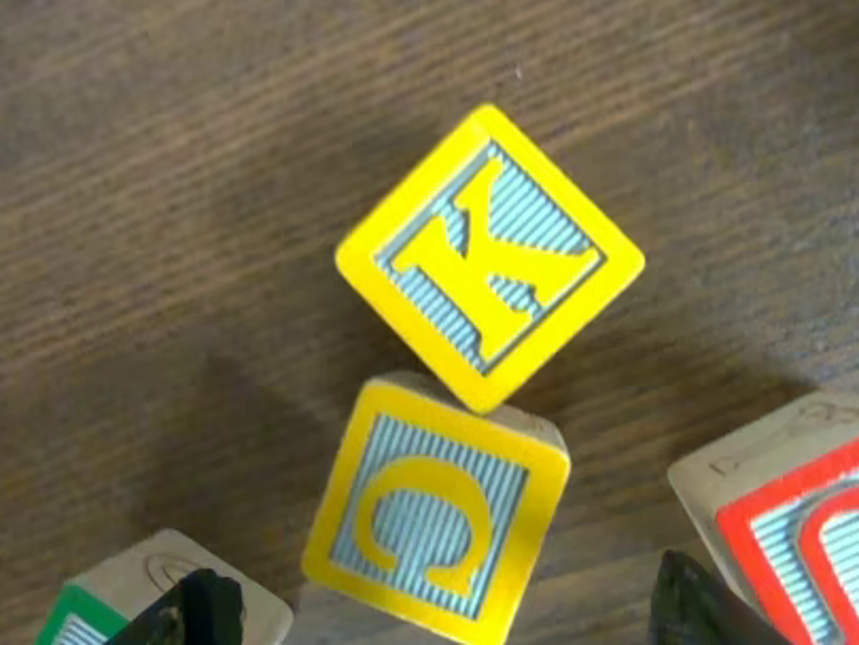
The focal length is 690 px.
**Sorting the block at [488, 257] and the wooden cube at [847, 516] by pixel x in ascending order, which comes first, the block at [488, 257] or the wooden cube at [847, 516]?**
the block

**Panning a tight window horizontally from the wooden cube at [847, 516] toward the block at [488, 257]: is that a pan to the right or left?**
left

